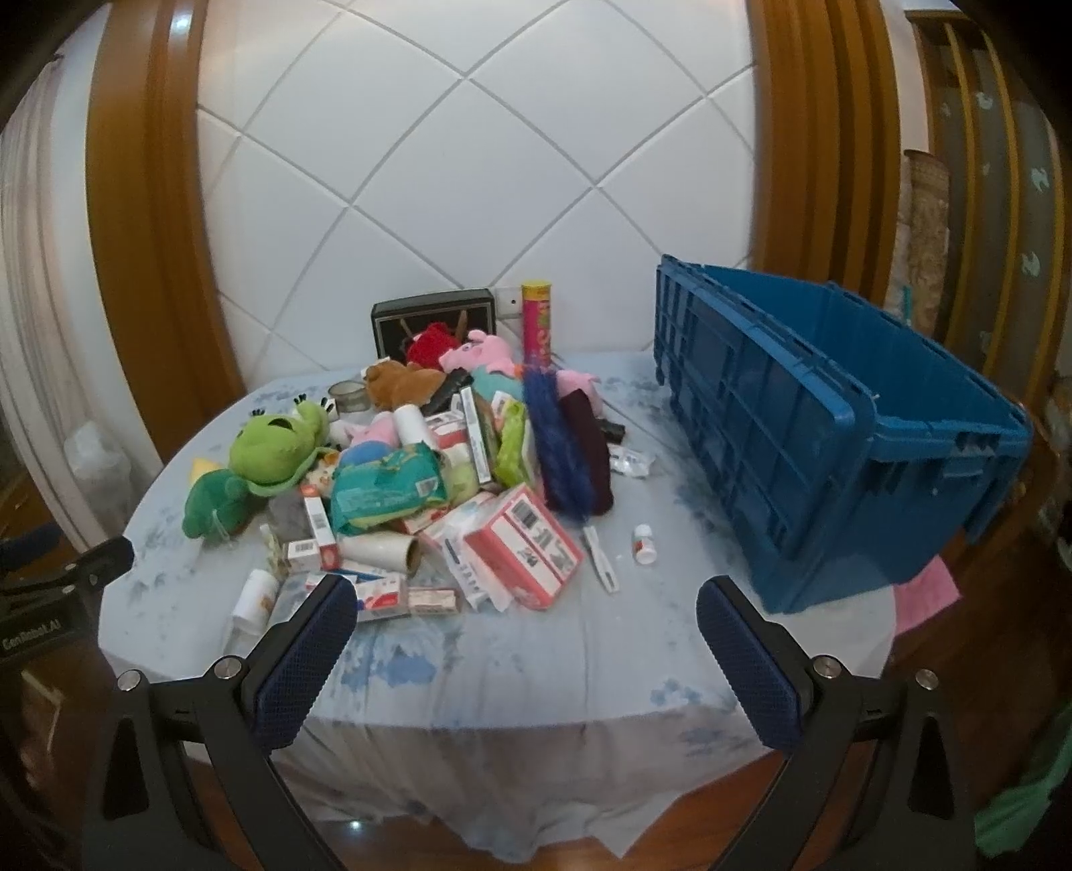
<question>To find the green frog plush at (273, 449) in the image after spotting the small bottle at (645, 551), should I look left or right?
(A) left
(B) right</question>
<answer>(A) left</answer>
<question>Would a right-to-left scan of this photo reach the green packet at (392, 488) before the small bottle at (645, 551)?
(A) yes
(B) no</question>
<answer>(B) no</answer>
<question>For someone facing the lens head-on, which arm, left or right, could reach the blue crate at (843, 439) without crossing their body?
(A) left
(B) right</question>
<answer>(A) left</answer>
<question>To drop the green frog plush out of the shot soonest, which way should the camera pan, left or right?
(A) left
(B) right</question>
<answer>(B) right</answer>
